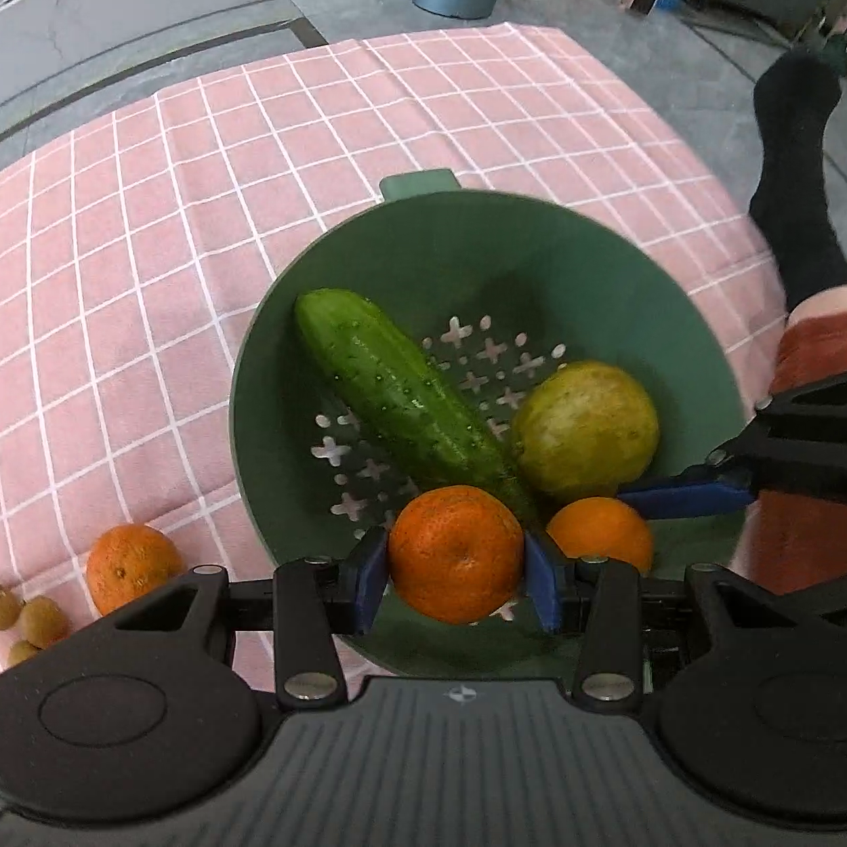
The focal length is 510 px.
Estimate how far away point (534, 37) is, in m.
0.40
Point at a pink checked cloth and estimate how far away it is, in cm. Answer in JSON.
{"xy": [120, 272], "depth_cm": 23.7}
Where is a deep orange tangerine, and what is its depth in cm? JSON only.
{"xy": [456, 553], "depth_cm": 13.6}
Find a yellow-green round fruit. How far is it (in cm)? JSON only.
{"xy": [585, 431], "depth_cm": 19.2}
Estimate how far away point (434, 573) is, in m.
0.14
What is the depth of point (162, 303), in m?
0.23
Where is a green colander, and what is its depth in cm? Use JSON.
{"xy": [446, 238], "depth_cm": 21.1}
